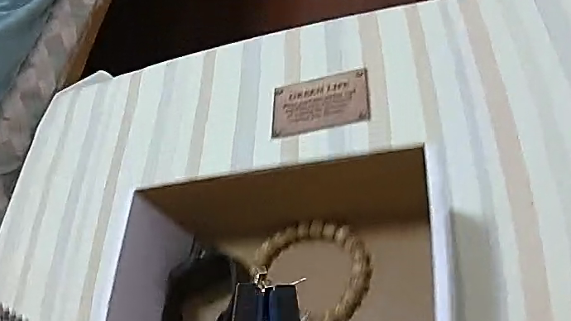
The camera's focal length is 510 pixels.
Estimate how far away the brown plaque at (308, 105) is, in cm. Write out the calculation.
Physical size ≈ 7.4 cm
Edge pixels: (273, 112), (369, 93)
Apparent size = √((369 − 273)² + (112 − 93)²) = 98 px
Depth = focal length × physical size ÷ apparent size = 510 × 7.4 ÷ 98 = 38.5 cm
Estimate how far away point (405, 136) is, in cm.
32.9
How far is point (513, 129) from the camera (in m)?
0.296
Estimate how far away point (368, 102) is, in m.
0.355
